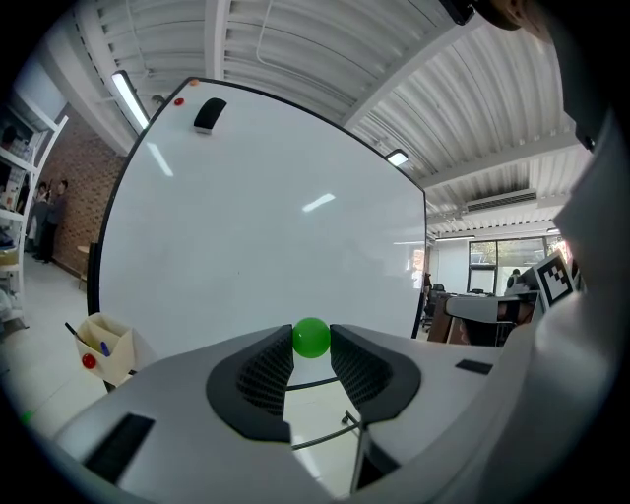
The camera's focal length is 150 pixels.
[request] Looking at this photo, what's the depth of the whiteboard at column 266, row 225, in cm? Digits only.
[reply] 34
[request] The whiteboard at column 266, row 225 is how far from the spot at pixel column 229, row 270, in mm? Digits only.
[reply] 133
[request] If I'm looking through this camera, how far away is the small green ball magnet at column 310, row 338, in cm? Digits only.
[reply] 10
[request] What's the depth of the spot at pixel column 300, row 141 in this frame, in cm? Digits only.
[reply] 39
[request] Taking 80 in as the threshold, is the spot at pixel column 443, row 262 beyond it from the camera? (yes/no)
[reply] yes
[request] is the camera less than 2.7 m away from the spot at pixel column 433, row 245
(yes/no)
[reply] no
